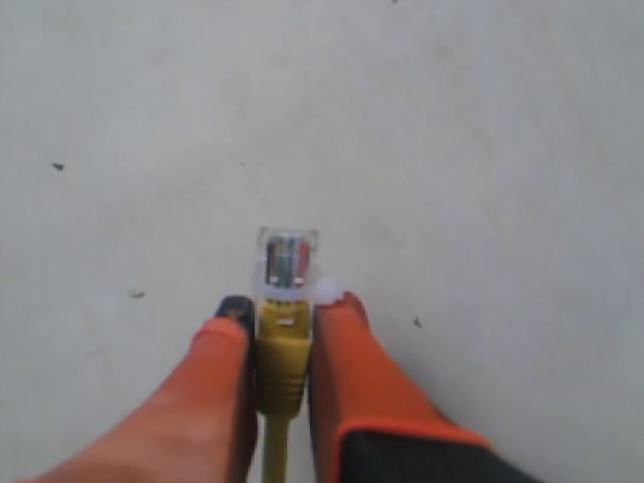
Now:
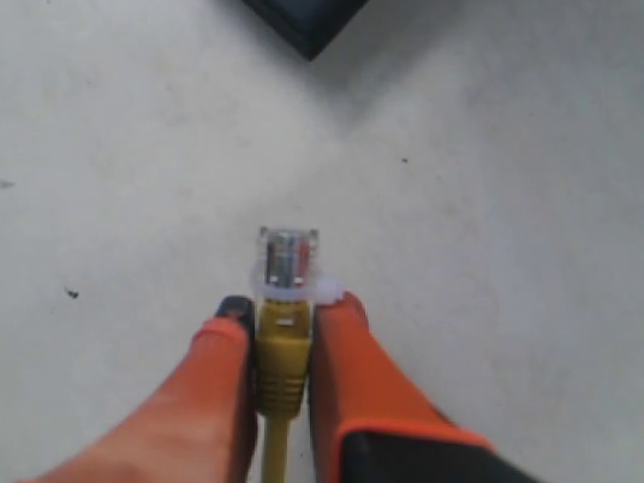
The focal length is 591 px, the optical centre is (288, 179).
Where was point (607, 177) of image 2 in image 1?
[610, 3]
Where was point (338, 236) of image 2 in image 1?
[320, 93]
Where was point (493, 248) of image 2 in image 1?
[485, 92]
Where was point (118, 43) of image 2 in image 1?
out of view
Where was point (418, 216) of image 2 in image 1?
[405, 65]
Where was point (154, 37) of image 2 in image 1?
out of view
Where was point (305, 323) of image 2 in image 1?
moved
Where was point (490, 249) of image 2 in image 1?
[482, 94]
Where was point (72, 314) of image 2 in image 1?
[56, 193]
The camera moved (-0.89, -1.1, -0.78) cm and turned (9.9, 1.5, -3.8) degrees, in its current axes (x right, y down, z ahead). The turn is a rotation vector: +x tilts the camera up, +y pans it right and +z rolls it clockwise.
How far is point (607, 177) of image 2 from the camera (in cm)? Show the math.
Match in image 1: (610, 3)
Lens distortion: small
Without the rotation = (610, 3) rotated by (-9.9, -1.5, 3.8) degrees = (587, 131)
Parallax in y = 131 − 177 = -46 px
Pixels from centre = 131 − 179 = -48 px
Depth = (focal length × move down − pixels from centre × move ahead) / parallax = (591 × (-1.1) − (-48) × (-0.78)) / (-46) = (-650.1 − 37.44) / (-46) = -687.54 / (-46) = 14.9 cm
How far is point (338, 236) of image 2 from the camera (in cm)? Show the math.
Match in image 1: (320, 93)
Lens distortion: small
Without the rotation = (320, 93) rotated by (-9.9, -1.5, 3.8) degrees = (306, 197)
Parallax in y = 197 − 236 = -39 px
Pixels from centre = 197 − 179 = 18 px
Depth = (focal length × move down − pixels from centre × move ahead) / parallax = (591 × (-1.1) − 18 × (-0.78)) / (-39) = (-650.1 − (-14.04)) / (-39) = -636.06 / (-39) = 16.3 cm
